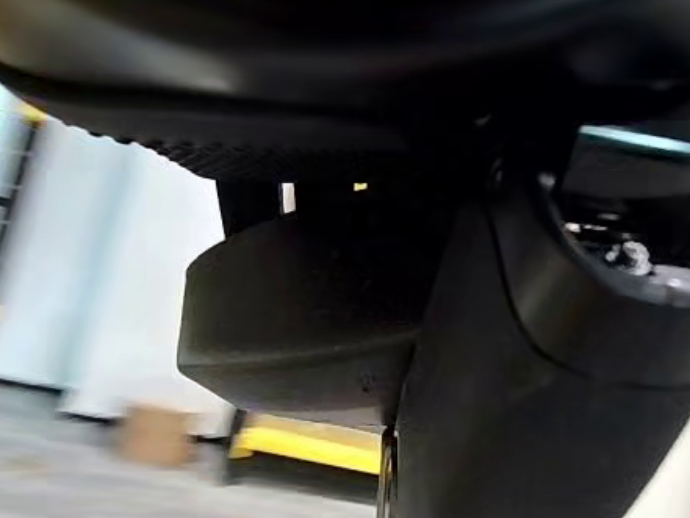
the spot at pixel (302, 404) distance from lens: 0.11 m
the spot at pixel (607, 124) distance from lens: 0.06 m
the spot at pixel (133, 102) distance from lens: 0.06 m
the spot at pixel (479, 496) distance from lens: 0.08 m
the spot at pixel (665, 248) distance from lens: 0.06 m
